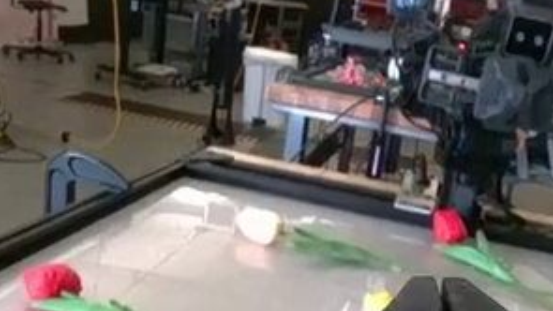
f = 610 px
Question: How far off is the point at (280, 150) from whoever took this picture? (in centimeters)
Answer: 249.3 centimeters.

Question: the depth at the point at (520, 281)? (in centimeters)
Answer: 60.6 centimeters.

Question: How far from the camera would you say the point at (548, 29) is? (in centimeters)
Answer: 55.3 centimeters.

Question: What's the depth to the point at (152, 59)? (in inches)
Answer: 238.6 inches.

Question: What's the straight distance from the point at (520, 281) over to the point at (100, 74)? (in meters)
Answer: 6.033 meters.

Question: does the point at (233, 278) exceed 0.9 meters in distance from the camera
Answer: No.

